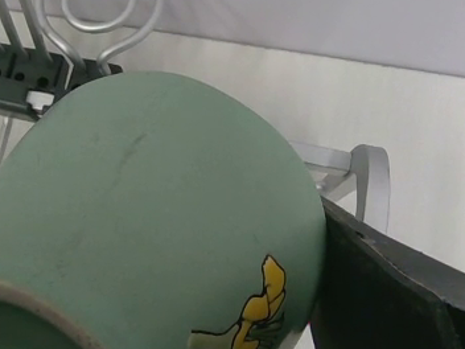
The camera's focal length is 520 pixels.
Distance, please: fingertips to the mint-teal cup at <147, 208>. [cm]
5.9 cm

